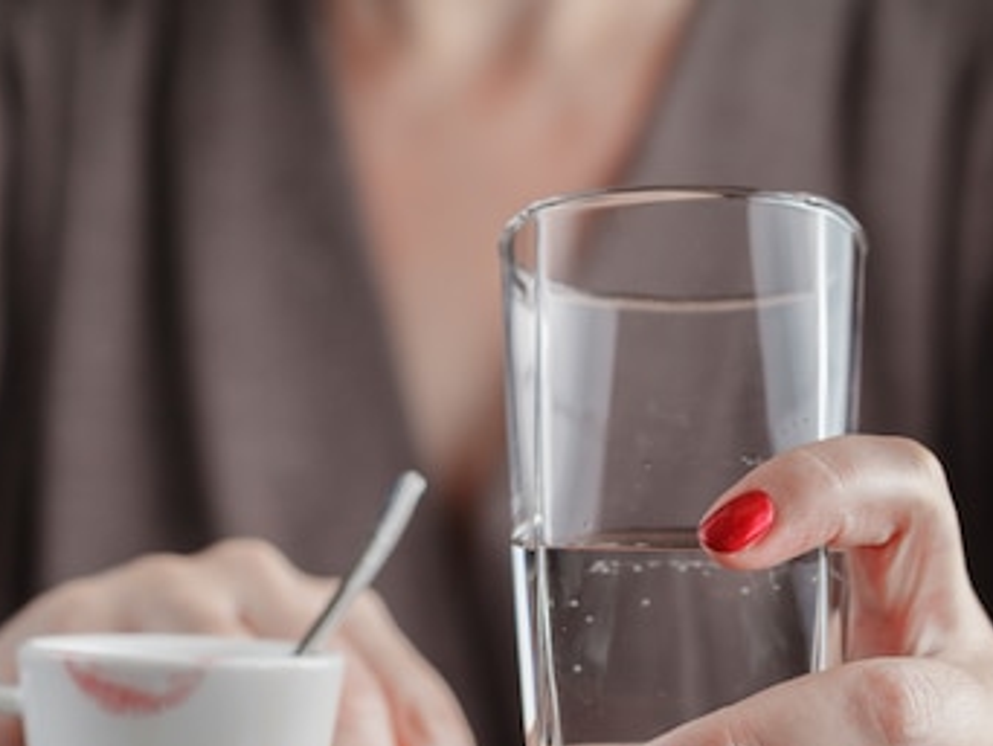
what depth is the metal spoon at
Approx. 0.652 m.
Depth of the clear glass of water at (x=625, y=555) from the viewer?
Approx. 0.610 m.
